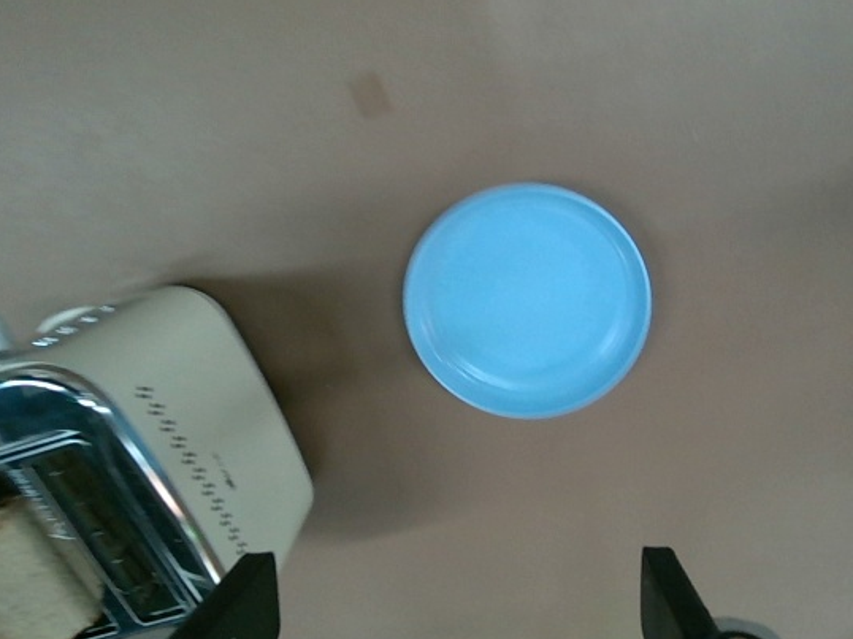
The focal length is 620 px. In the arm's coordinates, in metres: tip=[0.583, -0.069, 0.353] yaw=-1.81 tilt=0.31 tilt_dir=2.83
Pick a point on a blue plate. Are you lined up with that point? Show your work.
Blue plate: pixel (527, 300)
Going straight down, the gripper lands at: (498, 236)
Gap right in the picture ≈ 0.023 m
Gap up in the picture ≈ -0.055 m
Picture right, in the arm's axes = (cos(yaw), sin(yaw)) = (cos(-1.81), sin(-1.81)) = (-0.237, -0.972)
Picture up, in the arm's axes = (-sin(yaw), cos(yaw)) = (0.972, -0.237)
Move = gap right × picture right + gap up × picture up = 0.023 × (-0.237, -0.972) + (-0.055) × (0.972, -0.237) = (-0.059, -0.009) m
Goal = tip + move = (0.583, -0.069) + (-0.059, -0.009) = (0.524, -0.078) m
Length of the move = √((-0.059)² + (-0.009)²) = 0.060 m
Lined up (within 0.02 m)? 0.060 ≥ 0.02, so no
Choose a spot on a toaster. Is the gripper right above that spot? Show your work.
Toaster: pixel (140, 430)
Going straight down, the gripper lands at: (498, 236)
Gap right in the picture ≈ -0.220 m
Gap up in the picture ≈ -0.078 m
Picture right, in the arm's axes = (cos(yaw), sin(yaw)) = (cos(-1.81), sin(-1.81)) = (-0.237, -0.972)
Picture up, in the arm's axes = (-sin(yaw), cos(yaw)) = (0.972, -0.237)
Move = gap right × picture right + gap up × picture up = -0.220 × (-0.237, -0.972) + (-0.078) × (0.972, -0.237) = (-0.024, 0.232) m
Goal = tip + move = (0.583, -0.069) + (-0.024, 0.232) = (0.559, 0.163) m
Length of the move = √((-0.024)² + 0.232²) = 0.233 m
Lined up (within 0.02 m)? 0.233 ≥ 0.02, so no
